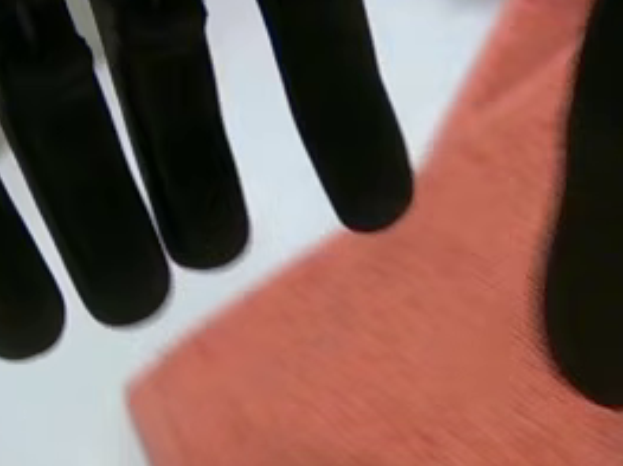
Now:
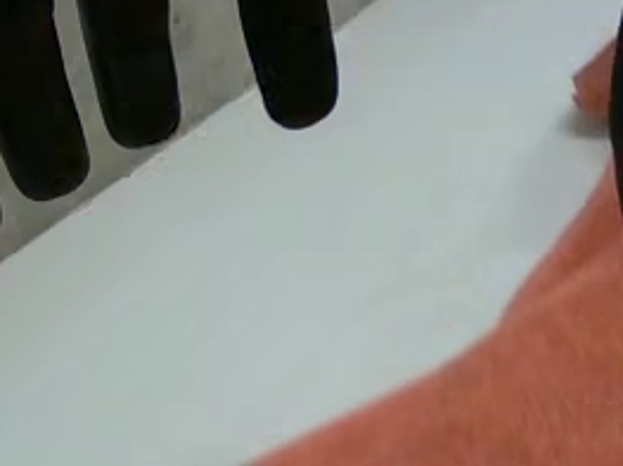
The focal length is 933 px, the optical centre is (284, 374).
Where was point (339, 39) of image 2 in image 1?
out of view
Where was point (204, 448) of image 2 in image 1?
[176, 309]
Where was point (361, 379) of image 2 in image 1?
[309, 227]
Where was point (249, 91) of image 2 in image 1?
hidden
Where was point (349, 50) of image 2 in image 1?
out of view
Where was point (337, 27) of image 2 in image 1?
out of view
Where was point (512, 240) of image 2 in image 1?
[430, 93]
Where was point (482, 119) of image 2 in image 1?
out of view
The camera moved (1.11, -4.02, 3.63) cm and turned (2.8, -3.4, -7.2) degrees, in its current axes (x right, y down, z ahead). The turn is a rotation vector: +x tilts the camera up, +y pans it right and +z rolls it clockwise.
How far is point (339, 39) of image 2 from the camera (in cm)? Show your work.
In image 1: out of view, so can't triangulate
Depth by eye ≈ 75.4 cm
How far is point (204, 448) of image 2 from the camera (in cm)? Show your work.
In image 1: (176, 309)
Lens distortion: small
With the camera's turn undone = (176, 309) rotated by (-2.8, 3.4, 7.2) degrees = (238, 345)
Shift in y = 345 - 448 = -103 px
Pixels from centre = 345 - 374 = -29 px
Depth = (focal length * move down - pixels from centre * move ahead) / shift = (933 * (-4.02) - (-29) * 3.63) / (-103) = (-3750.66 - (-105.27)) / (-103) = -3645.39 / (-103) = 35.4 cm
